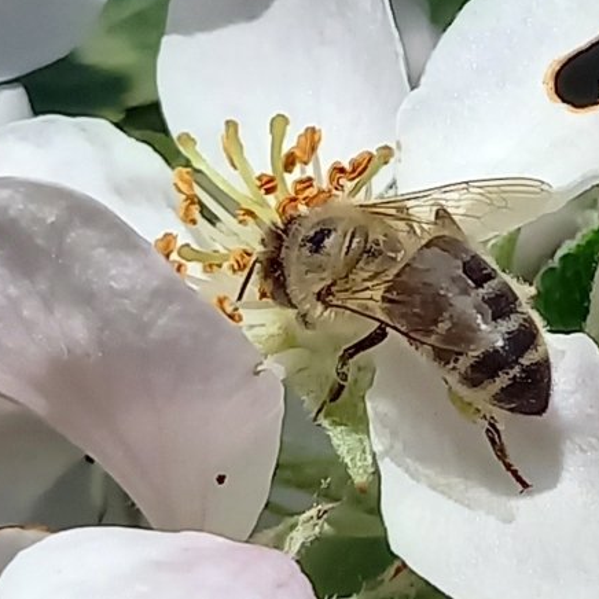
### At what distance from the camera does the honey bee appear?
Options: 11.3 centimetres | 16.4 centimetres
11.3 centimetres

